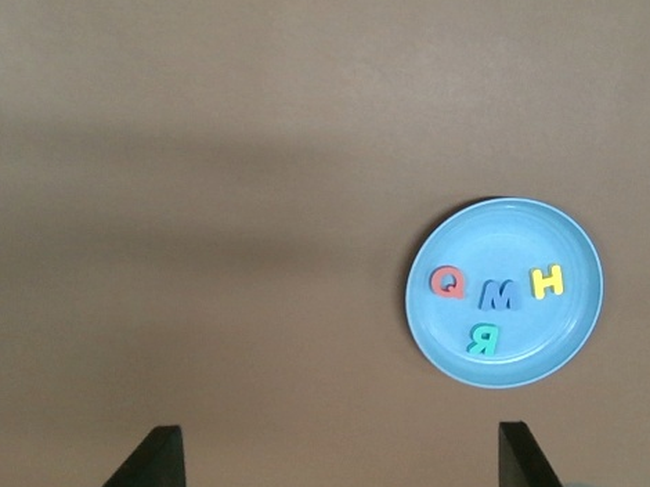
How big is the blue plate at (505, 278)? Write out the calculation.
Physical size ≈ 19.5 cm
Edges: (407, 293), (602, 293)
Size in pixels = 602 − 407 = 195 px
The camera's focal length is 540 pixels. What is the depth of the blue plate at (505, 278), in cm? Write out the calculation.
Distance = focal length × physical size / size in pixels = 540 × 19.5 / 195 = 54.0 cm
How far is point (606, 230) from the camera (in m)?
0.541
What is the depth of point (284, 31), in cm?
48.3
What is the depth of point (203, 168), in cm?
50.6
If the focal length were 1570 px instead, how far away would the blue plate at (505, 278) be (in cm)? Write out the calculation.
Distance = focal length × physical size / size in pixels = 1570 × 19.5 / 195 = 157.0 cm
